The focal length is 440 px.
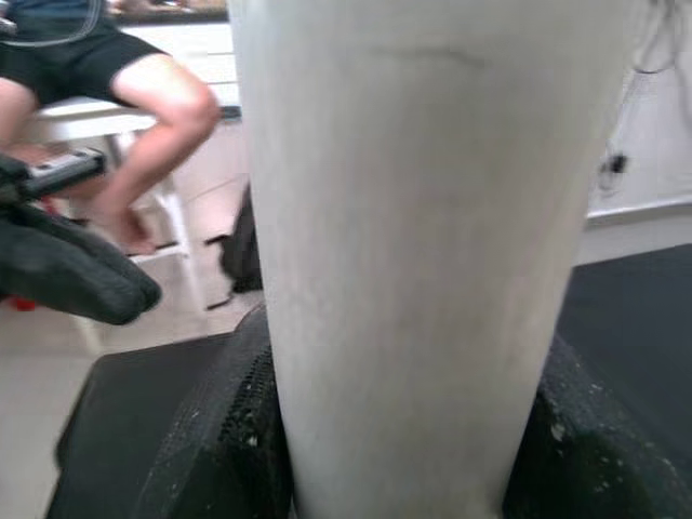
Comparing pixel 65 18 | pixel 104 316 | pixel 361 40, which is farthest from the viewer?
pixel 65 18

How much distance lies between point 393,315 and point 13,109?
107.4 cm

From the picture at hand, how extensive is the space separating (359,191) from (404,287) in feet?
0.04

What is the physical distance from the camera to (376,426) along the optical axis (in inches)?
2.16

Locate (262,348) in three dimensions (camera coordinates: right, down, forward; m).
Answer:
(-0.013, 0.015, 0.068)

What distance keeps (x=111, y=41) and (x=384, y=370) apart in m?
1.09

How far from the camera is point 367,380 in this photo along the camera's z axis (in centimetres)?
5.3

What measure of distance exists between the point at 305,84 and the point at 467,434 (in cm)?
4.6

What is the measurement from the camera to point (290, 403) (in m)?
0.06

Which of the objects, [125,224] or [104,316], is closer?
[104,316]

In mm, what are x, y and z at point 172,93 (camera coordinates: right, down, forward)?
(-368, -335, 914)

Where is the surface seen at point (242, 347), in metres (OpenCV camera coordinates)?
(-0.016, 0.015, 0.068)

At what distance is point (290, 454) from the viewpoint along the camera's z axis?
6.5 cm

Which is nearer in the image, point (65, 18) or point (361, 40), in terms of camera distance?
point (361, 40)

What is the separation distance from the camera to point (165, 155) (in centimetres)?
96.4

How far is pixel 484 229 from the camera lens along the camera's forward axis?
0.164 ft

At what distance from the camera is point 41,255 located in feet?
0.60

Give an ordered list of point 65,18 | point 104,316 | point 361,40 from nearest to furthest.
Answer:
point 361,40 < point 104,316 < point 65,18

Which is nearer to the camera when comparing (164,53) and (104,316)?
(104,316)

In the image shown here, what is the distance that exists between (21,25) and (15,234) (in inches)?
36.55

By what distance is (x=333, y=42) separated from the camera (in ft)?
0.14

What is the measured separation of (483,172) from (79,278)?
7.32 inches

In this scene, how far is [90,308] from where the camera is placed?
184mm
